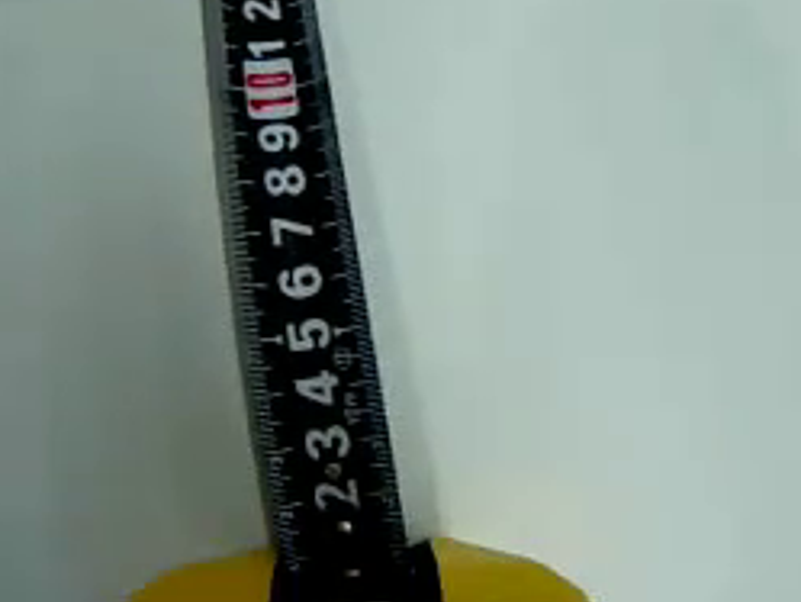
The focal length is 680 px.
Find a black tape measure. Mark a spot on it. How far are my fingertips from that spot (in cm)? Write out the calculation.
Where the fingertips would meet: pixel (381, 536), depth: about 12.5 cm
Black tape measure: pixel (303, 329), depth: about 12.0 cm
Ahead = object depth - fingertip depth = 12.0 - 12.5 = -0.5 cm
Right of the fingertips: about -1.4 cm
Down from the fingertips: about -4.3 cm
Straight-line distance = sqrt(ahead^2 + right^2 + down^2) = sqrt((-0.5)^2 + (-1.4)^2 + (-4.3)^2) = 4.5 cm
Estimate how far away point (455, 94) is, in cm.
14.8
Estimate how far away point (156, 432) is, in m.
0.134
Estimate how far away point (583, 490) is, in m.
0.128
